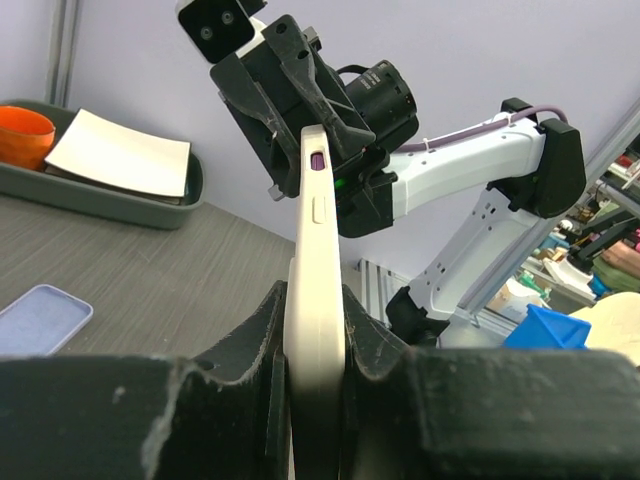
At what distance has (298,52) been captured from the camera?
0.773 feet

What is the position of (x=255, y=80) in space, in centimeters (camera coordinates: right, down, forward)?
(-4.4, -10.8, 26.1)

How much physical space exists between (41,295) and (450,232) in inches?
29.81

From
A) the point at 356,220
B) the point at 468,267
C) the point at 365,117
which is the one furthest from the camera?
the point at 468,267

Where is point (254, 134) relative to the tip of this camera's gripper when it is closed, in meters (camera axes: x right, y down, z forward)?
(-0.041, -0.090, 0.112)

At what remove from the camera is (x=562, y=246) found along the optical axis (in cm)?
142.1

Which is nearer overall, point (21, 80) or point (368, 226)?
point (368, 226)

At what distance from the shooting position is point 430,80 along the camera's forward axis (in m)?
0.722

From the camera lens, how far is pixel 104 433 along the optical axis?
0.098 feet

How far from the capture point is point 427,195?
0.408 meters

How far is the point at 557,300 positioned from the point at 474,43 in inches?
39.41

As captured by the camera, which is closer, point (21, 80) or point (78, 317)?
point (78, 317)

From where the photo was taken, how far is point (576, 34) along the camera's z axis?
666 mm

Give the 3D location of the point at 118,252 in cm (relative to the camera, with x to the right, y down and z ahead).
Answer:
(-31.0, 1.6, 59.7)

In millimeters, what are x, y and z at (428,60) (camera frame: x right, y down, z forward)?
(195, -330, 708)

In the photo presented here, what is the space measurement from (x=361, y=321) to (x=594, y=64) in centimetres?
82.3

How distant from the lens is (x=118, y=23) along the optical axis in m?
0.727

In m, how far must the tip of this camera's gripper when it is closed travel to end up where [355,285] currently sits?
0.688

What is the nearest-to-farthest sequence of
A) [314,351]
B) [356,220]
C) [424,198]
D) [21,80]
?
1. [314,351]
2. [356,220]
3. [424,198]
4. [21,80]

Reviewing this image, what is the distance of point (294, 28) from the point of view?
243mm

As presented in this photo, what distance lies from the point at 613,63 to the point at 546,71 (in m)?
0.110

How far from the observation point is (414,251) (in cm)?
91.5

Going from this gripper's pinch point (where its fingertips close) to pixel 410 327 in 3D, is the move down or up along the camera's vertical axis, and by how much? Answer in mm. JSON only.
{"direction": "down", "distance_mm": 106}

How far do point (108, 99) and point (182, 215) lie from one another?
34.0cm

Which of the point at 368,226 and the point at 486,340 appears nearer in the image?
the point at 368,226

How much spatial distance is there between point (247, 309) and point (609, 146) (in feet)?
2.395

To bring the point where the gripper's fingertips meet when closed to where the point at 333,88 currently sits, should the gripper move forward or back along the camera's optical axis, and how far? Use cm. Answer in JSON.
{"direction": "forward", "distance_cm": 10.6}
